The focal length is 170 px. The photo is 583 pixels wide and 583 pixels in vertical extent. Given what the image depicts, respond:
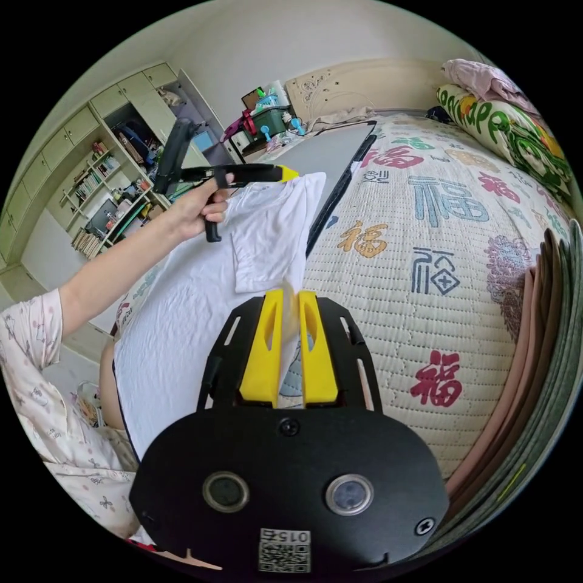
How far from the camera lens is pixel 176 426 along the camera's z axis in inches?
1.55

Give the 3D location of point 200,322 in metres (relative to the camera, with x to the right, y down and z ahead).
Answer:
(-0.154, 0.045, 0.258)

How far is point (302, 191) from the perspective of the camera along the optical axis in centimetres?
31.7

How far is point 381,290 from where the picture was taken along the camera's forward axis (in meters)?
0.183

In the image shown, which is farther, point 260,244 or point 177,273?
point 177,273

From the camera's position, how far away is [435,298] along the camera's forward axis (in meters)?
0.149

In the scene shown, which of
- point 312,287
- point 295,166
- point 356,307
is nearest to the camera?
point 356,307

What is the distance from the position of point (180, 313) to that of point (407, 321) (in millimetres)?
378

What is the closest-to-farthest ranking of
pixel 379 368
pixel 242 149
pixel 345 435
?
pixel 345 435, pixel 379 368, pixel 242 149

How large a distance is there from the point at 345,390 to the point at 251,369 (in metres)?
0.039

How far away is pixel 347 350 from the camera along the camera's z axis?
2.96 inches

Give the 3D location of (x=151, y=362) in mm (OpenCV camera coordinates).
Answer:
(-293, 139, 267)

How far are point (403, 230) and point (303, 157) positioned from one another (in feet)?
1.898

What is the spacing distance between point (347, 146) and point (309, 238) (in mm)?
524

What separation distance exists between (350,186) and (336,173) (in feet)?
0.251

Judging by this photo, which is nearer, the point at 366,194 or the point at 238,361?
the point at 238,361

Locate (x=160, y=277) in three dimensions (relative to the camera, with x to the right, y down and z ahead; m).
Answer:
(-0.449, -0.059, 0.476)

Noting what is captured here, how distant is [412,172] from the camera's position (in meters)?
0.274

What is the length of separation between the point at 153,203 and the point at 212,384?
3049mm

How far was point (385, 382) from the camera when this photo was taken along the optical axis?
134mm

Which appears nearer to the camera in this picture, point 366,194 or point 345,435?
point 345,435

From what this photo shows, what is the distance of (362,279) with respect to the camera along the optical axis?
200 millimetres

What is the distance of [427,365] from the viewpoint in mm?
123
